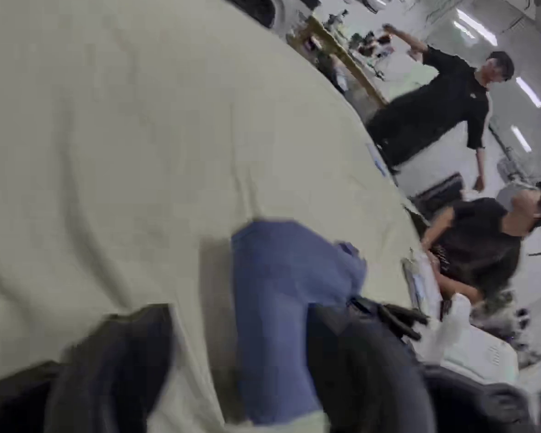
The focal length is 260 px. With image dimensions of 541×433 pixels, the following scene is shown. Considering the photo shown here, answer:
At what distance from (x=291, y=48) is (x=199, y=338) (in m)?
1.148

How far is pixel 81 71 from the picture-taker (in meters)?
0.159

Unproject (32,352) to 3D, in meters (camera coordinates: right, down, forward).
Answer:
(-0.111, 0.071, 0.079)

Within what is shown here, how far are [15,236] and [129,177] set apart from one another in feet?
0.294

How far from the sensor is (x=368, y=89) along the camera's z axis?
185.4cm

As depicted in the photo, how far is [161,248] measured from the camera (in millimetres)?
164

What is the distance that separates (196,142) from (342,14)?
721.7 centimetres

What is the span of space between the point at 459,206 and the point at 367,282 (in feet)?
3.963

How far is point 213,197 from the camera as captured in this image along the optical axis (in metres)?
0.222

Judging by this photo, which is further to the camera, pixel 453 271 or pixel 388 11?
pixel 388 11

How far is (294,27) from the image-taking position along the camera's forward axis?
4.242ft

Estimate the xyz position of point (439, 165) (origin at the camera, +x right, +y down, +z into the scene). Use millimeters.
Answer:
(3691, -1001, 4878)

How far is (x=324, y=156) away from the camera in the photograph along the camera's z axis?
0.506 m

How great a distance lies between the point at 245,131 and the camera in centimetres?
31.4

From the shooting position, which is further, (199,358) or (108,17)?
(108,17)

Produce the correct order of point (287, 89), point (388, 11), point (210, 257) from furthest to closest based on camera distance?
point (388, 11) → point (287, 89) → point (210, 257)

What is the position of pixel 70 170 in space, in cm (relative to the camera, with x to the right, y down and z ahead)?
(-12.6, -2.7, 13.0)

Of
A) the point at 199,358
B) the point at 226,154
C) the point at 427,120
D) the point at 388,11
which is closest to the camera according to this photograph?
the point at 199,358

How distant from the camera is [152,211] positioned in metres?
0.169

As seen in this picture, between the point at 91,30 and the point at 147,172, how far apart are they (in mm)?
187

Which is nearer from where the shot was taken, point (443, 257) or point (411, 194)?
point (443, 257)

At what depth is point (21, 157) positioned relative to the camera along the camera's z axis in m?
0.105

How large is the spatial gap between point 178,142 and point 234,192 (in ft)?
0.233
